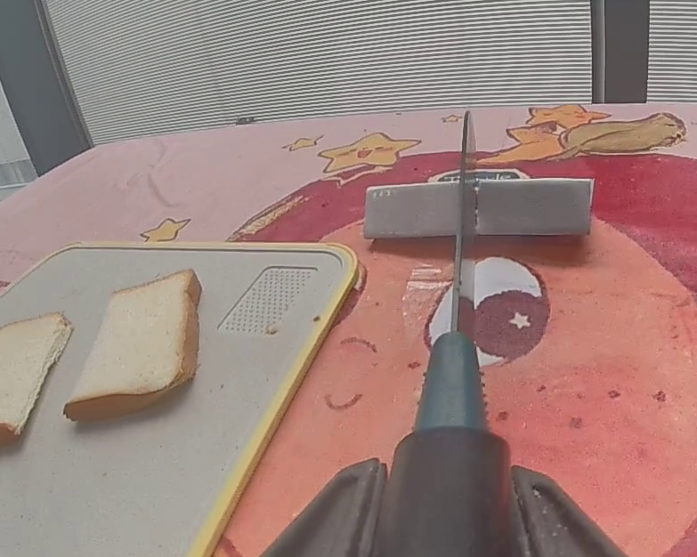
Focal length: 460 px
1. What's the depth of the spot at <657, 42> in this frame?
about 56.5 centimeters
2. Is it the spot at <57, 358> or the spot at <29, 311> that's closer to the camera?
the spot at <57, 358>
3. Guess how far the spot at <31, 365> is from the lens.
about 20.7 centimeters
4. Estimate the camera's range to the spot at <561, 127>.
about 34.4 centimeters
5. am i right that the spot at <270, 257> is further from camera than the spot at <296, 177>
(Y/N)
N
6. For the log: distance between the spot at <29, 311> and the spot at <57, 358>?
about 8.1 centimeters
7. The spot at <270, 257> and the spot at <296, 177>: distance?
about 12.4 centimeters
